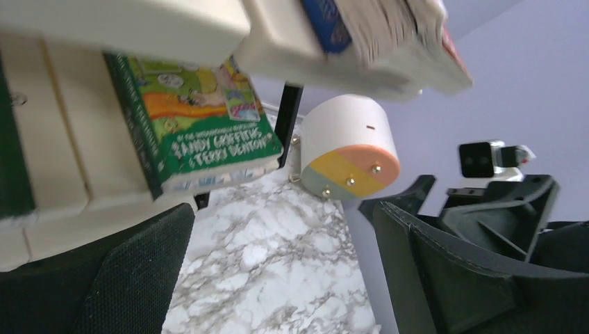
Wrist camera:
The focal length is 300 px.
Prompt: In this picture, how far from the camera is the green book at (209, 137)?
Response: 27.4 centimeters

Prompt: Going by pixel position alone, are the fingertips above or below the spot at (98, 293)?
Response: above

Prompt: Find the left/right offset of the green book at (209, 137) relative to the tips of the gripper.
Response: 7.2 centimeters left

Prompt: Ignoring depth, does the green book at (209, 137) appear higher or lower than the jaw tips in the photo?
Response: higher

